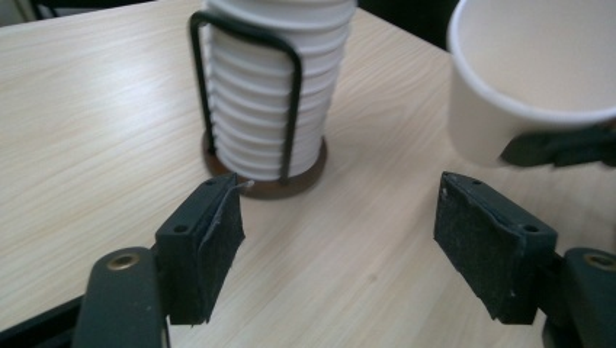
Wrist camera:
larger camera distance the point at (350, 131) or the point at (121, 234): The point at (350, 131).
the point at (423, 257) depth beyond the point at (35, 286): 0.06 metres.
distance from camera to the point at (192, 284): 0.07 metres.
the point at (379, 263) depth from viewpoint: 0.23 metres.
